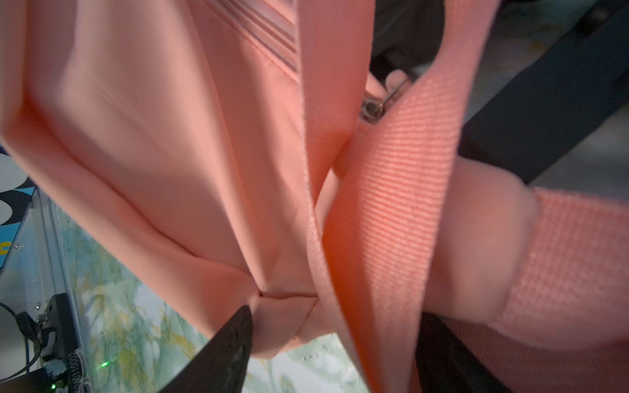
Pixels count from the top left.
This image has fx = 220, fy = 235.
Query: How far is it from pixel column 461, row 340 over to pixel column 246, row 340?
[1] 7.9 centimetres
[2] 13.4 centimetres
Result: [1] 7.9 centimetres
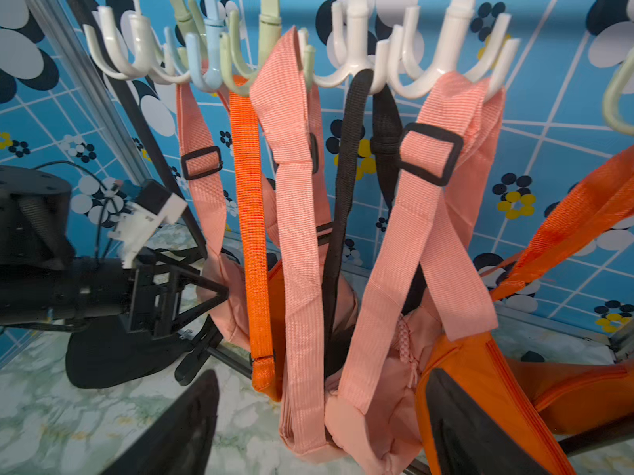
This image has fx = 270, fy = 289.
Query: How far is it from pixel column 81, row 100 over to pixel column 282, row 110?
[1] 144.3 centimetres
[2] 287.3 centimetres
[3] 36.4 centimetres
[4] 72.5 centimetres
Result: [4] 72.5 centimetres
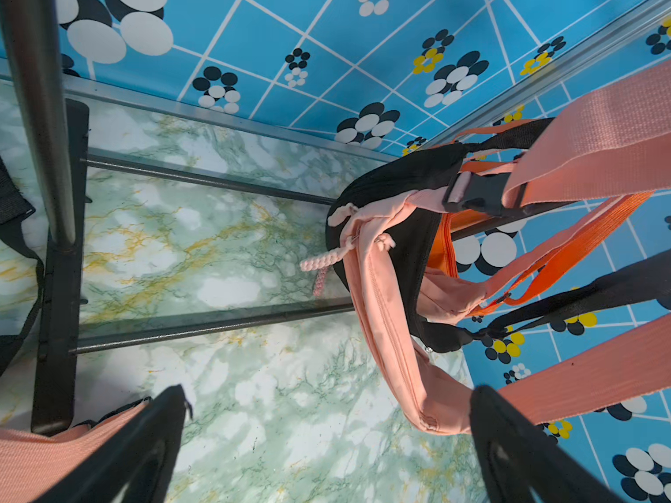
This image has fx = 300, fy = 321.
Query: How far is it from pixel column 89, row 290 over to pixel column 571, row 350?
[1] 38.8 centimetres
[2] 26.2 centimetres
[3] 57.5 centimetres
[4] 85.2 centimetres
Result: [4] 85.2 centimetres
